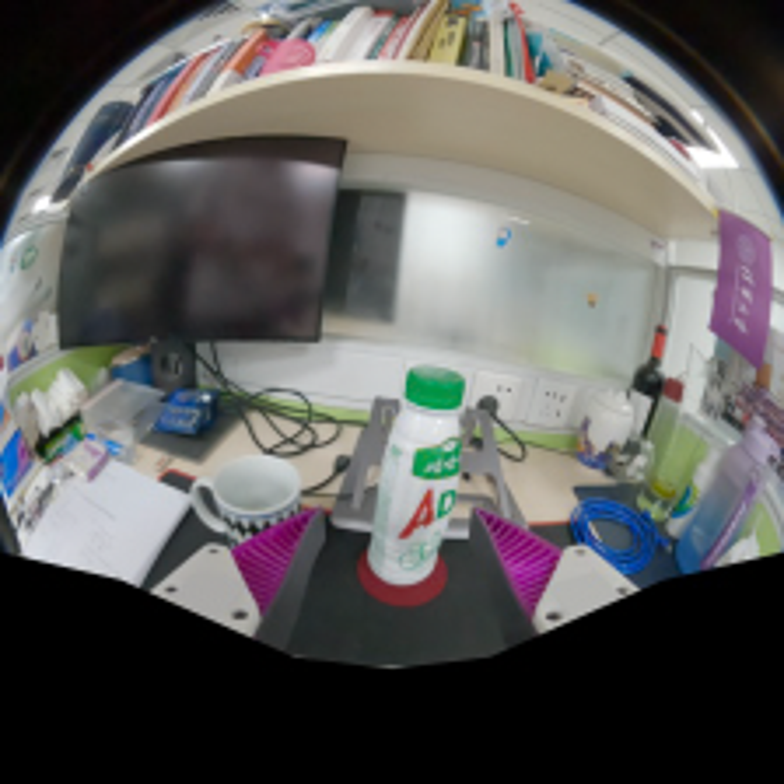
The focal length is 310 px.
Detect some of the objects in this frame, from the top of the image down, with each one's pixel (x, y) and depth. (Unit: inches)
1. dark wine bottle: [645, 386], 16.6 in
2. white bottle: [418, 484], 7.0 in
3. white mug: [257, 495], 10.3 in
4. red round coaster: [428, 589], 9.4 in

